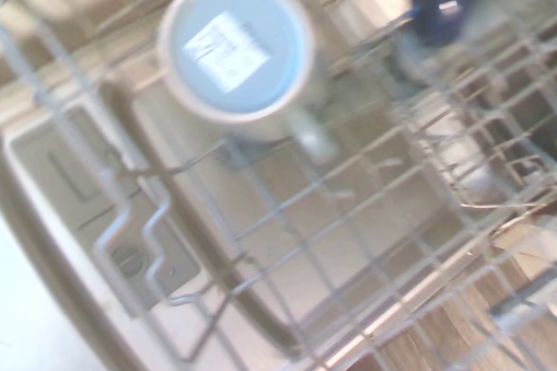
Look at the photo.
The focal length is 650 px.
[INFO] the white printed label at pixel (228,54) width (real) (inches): 1.3
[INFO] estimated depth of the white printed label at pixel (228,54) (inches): 13.0
